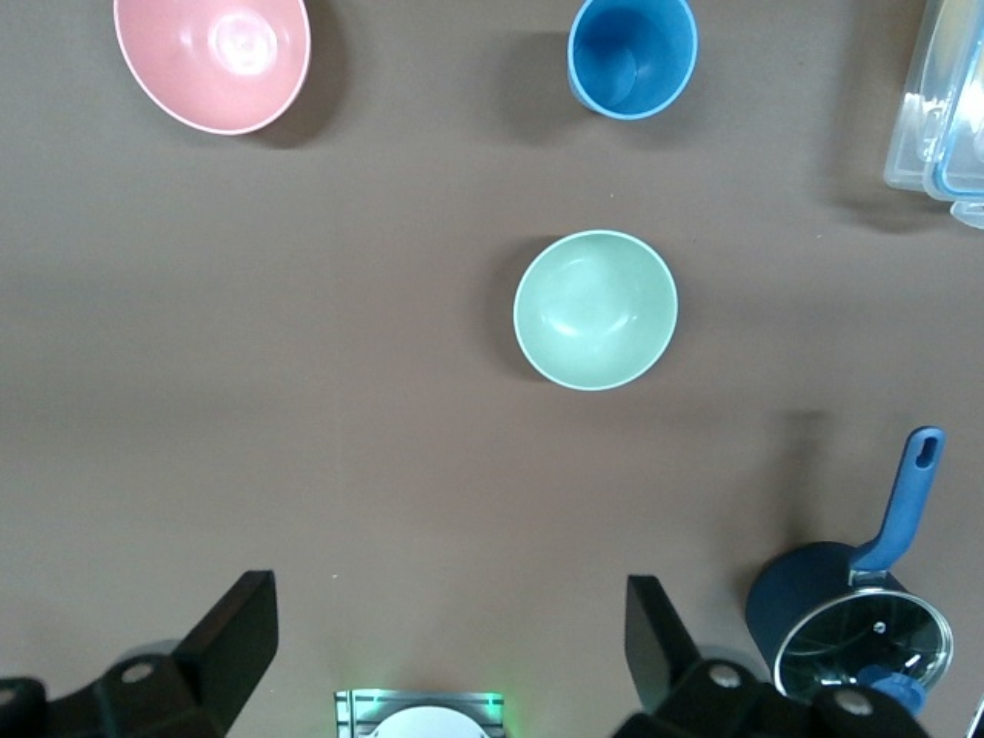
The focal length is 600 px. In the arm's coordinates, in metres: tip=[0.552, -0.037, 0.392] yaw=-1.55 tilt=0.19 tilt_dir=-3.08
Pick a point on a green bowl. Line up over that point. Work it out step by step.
Green bowl: pixel (595, 299)
Spot straight below the gripper: (475, 304)
Gap right in the image: about 0.109 m
Gap up in the image: about 0.005 m
Image right, in the arm's axes = (cos(yaw), sin(yaw)) = (cos(-1.55), sin(-1.55)) = (0.021, -1.000)
Image up, in the arm's axes = (-sin(yaw), cos(yaw)) = (1.000, 0.021)
Move = gap right * image right + gap up * image up = 0.109 * (0.021, -1.000) + 0.005 * (1.000, 0.021) = (0.007, -0.109) m
New position = tip + move = (0.552, -0.037) + (0.007, -0.109) = (0.559, -0.146) m
Distance to move = sqrt(0.007^2 + (-0.109)^2) = 0.109 m
Lined up already (within 0.02 m)? 0.109 >= 0.02, so no
